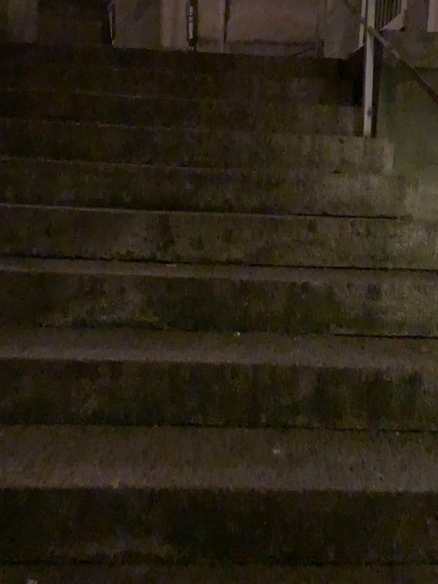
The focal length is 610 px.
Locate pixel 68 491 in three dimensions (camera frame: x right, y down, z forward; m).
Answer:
(-0.29, 0.38, 1.16)

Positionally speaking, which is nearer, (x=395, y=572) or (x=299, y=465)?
(x=395, y=572)

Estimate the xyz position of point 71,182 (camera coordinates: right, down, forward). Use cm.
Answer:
(-55, -41, 229)

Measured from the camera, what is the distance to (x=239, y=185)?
2.36 m

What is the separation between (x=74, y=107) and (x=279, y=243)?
1.40 m

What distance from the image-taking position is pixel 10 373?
1426 millimetres

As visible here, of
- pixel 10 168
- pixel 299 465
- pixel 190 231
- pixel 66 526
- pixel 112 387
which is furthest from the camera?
pixel 10 168

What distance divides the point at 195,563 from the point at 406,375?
71 centimetres

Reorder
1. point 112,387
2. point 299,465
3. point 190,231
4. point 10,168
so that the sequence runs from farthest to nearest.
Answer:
point 10,168 > point 190,231 > point 112,387 > point 299,465

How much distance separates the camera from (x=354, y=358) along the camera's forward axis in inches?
63.2

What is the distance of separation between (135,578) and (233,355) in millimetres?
588

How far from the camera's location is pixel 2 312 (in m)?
1.70

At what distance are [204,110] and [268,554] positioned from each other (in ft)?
7.36

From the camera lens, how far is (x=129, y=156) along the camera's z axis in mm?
2500

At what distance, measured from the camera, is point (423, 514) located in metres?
1.23

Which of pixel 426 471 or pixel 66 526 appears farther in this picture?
pixel 426 471

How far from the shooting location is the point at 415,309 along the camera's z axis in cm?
182

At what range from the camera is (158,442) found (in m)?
1.38

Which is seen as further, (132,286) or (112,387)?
(132,286)

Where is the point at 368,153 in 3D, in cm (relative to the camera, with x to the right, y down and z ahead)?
(66, -61, 273)

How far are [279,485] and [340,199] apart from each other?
4.58ft

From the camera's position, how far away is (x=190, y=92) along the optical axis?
312 cm

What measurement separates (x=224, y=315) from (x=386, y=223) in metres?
0.79
